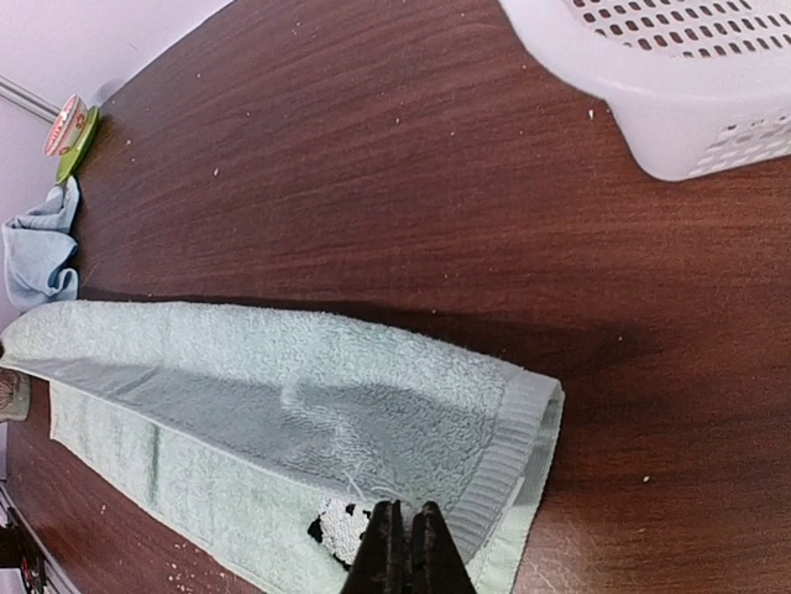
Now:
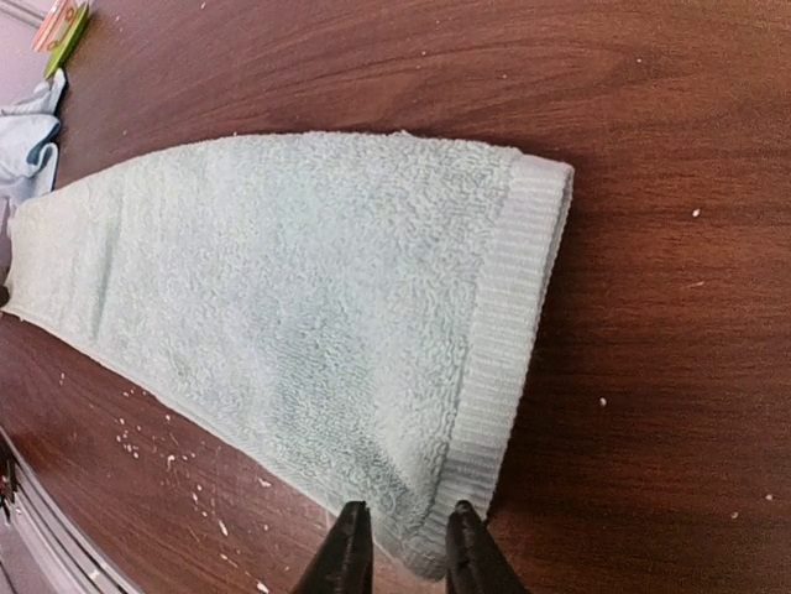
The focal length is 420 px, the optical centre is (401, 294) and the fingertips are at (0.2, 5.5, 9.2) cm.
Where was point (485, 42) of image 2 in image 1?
[488, 309]
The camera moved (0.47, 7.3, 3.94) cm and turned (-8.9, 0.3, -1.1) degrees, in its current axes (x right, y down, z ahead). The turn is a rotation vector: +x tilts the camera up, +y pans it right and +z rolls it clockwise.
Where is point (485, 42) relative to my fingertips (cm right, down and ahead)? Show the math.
Same point in image 1: (488, 309)
Lens distortion: too large to triangulate
Estimated depth ≈ 13.4 cm
Right of the camera ≈ 3.1 cm
Down from the camera ≈ -9.3 cm
Offset = (right, down, depth) - fingertips = (3.1, -9.3, 13.4) - (0.2, 5.5, 9.2) = (2.9, -14.8, 4.2) cm
Between the fingers? no
